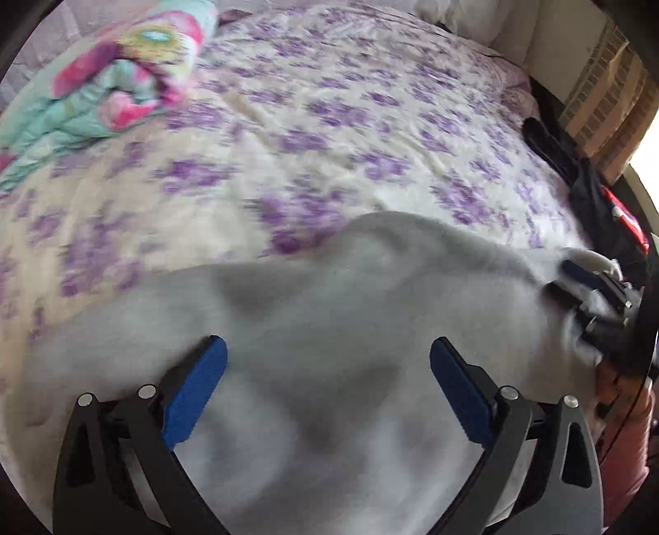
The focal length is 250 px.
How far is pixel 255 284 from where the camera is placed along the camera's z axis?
0.369 ft

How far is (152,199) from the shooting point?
0.133m

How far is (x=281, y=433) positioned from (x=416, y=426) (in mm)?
56

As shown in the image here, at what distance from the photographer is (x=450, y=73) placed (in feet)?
1.340

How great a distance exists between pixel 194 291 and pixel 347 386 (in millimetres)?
81

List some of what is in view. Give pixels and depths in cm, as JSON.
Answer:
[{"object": "purple-flowered cover", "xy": [329, 124], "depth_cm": 22.5}, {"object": "grey pants", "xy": [329, 313], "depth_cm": 10.9}]

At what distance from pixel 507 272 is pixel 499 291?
1.7cm

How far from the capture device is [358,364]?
0.330 feet

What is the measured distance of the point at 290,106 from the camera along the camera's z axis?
23.0cm

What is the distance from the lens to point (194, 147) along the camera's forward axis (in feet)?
0.543

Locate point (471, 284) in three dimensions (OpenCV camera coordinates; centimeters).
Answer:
(8.0, 0.8, 12.3)

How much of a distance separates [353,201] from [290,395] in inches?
5.43

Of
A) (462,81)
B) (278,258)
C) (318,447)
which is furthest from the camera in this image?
(462,81)

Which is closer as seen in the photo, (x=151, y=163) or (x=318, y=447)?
(x=318, y=447)

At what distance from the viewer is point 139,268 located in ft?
0.376

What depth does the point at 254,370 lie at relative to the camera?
0.314 feet

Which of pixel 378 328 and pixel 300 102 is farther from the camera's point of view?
pixel 300 102

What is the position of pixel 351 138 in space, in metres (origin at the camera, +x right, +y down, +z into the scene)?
(0.024, -0.127, 0.219)
